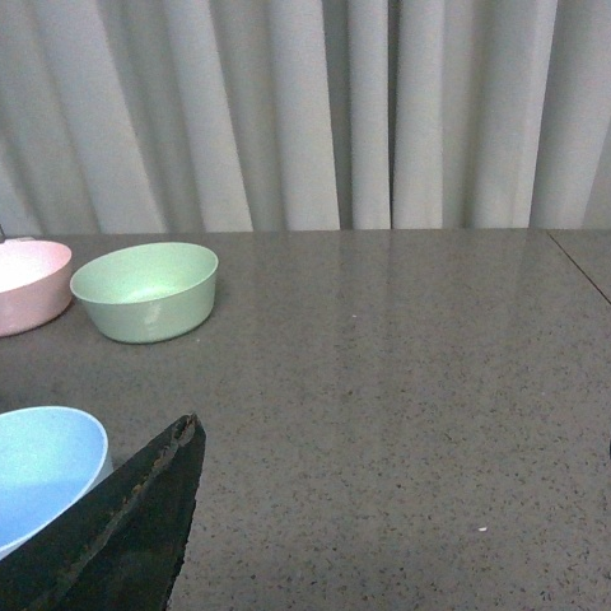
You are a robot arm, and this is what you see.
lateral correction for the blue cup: left
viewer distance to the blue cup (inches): 9
